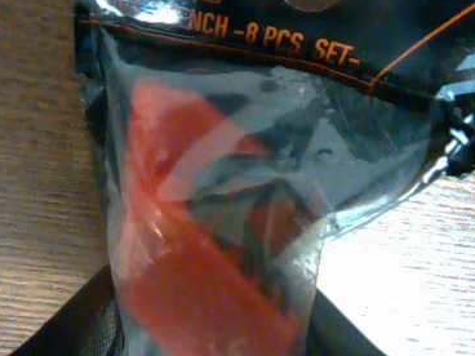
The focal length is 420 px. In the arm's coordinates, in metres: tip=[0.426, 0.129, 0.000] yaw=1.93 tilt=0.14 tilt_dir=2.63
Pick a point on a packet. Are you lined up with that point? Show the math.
Packet: pixel (329, 45)
Going straight down, the gripper lands at: (195, 270)
Error right in the picture: about 0.024 m
Error up in the picture: about 0.055 m
Picture right, in the arm's axes = (cos(yaw), sin(yaw)) = (cos(1.93), sin(1.93)) = (-0.352, 0.936)
Picture up, in the arm's axes = (-sin(yaw), cos(yaw)) = (-0.936, -0.352)
Move = error right * picture right + error up * picture up = 0.024 * (-0.352, 0.936) + 0.055 * (-0.936, -0.352) = (-0.060, 0.003) m
Target = tip + move = (0.426, 0.129) + (-0.060, 0.003) = (0.366, 0.132) m
Length of the move = sqrt((-0.060)^2 + 0.003^2) = 0.060 m
Lined up (within 0.02 m)? 0.060 >= 0.02, so no
